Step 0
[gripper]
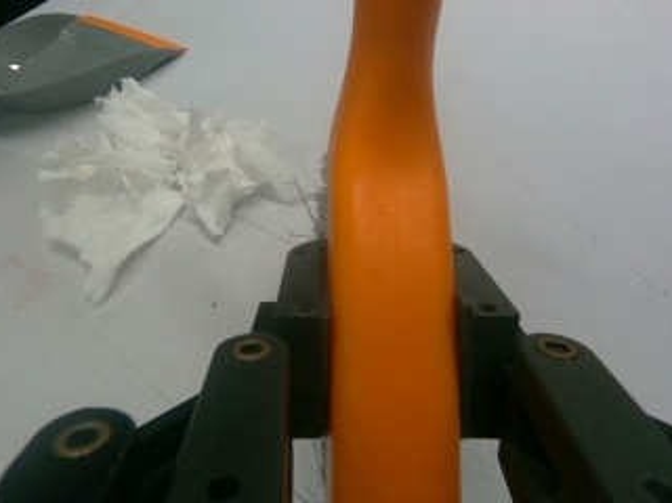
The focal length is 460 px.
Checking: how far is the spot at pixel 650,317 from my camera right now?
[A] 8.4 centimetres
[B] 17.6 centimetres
B
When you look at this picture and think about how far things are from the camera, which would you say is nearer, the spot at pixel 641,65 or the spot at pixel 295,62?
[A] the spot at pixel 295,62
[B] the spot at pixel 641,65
B
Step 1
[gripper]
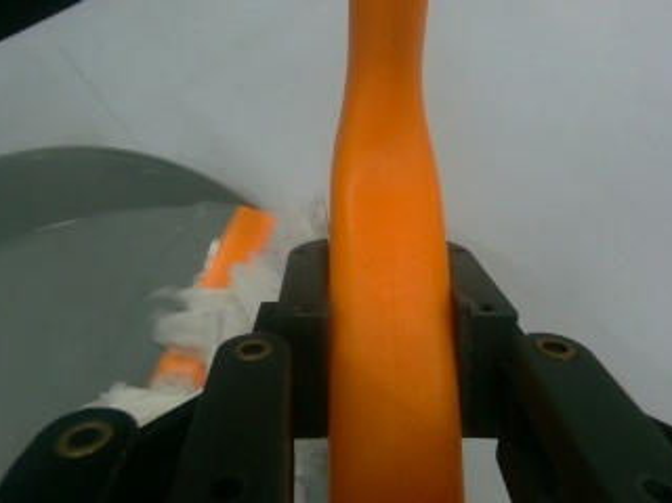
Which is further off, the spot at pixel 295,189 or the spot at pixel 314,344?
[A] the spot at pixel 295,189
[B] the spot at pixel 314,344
A
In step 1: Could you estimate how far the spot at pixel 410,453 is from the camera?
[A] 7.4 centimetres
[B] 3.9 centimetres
A
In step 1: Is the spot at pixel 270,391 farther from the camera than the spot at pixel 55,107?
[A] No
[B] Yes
A
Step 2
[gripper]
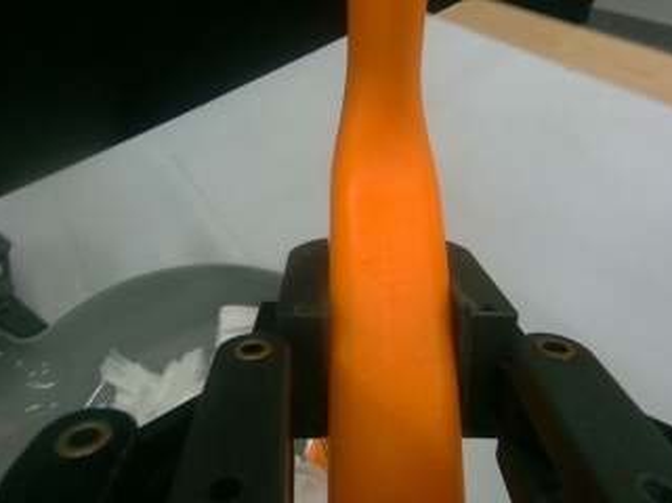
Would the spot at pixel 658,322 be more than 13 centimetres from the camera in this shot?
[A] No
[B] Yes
B
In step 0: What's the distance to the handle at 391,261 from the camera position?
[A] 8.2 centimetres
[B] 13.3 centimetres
A
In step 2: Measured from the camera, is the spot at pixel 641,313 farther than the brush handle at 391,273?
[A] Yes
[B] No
A
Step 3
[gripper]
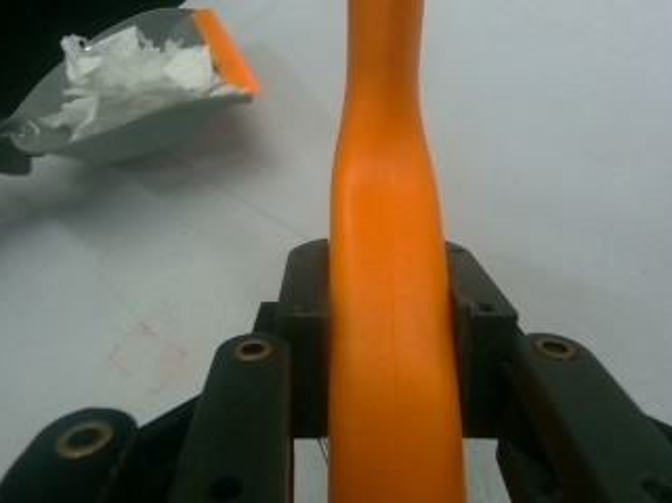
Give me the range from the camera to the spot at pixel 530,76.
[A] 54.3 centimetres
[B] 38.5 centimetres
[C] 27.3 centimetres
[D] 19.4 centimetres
C
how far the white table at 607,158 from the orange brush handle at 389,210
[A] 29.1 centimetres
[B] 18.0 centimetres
B
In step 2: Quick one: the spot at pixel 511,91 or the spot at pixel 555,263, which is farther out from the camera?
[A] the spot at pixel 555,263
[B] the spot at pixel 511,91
B
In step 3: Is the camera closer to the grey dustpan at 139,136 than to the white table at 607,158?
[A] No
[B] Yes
A
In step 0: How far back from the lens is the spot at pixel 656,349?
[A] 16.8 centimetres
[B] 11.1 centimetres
A
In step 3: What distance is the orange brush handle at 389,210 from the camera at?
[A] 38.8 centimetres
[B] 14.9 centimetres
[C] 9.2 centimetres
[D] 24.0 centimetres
C
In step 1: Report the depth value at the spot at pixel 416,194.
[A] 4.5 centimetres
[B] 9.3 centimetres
B
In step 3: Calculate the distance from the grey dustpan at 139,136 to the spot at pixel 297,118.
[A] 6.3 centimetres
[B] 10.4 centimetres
B
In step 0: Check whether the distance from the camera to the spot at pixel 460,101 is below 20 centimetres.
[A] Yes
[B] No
B
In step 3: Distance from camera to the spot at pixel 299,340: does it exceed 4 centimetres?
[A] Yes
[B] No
A
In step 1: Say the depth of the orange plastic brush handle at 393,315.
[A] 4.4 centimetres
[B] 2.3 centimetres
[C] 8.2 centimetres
C
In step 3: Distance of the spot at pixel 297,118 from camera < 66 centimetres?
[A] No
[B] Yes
B
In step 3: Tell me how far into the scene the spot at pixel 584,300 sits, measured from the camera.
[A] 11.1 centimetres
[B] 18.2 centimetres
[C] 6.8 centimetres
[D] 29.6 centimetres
B
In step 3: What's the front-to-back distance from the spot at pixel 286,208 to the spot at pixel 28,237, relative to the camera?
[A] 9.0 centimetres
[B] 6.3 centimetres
B
